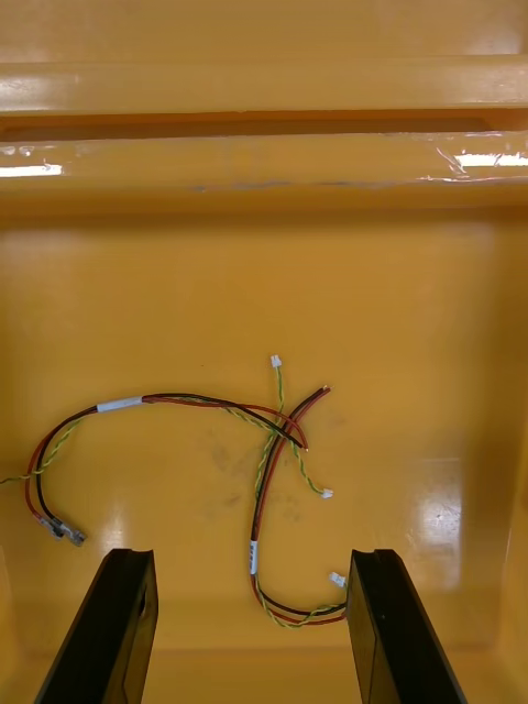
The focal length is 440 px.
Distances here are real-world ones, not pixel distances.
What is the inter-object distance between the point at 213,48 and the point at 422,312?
157 mm

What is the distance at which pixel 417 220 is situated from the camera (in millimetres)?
208

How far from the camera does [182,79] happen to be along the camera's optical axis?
0.444ft

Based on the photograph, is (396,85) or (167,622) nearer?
(396,85)

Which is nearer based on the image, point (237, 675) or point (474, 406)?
point (474, 406)

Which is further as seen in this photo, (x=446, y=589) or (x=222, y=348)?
(x=446, y=589)

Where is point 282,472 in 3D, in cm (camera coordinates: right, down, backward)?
(1.5, 6.7, -24.2)

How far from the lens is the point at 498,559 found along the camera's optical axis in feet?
0.851

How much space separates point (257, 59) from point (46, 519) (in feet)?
0.851

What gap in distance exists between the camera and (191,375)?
0.744ft

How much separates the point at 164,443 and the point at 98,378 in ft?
0.162

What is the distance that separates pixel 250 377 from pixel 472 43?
183 mm

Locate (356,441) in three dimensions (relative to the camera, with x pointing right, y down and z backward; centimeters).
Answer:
(5.6, 4.9, -23.8)

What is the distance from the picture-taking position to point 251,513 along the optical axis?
0.816 ft

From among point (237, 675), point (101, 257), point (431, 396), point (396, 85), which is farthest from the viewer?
point (237, 675)

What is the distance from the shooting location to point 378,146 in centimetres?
14.0

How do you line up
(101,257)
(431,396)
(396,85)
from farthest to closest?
(431,396)
(101,257)
(396,85)

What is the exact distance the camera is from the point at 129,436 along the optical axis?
0.235 m

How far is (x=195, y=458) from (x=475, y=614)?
204mm

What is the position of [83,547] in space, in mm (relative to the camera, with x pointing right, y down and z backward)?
(-101, 115, -253)

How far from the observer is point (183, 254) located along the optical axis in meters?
0.211

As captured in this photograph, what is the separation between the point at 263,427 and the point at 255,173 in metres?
0.135

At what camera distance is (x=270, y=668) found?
0.882 feet
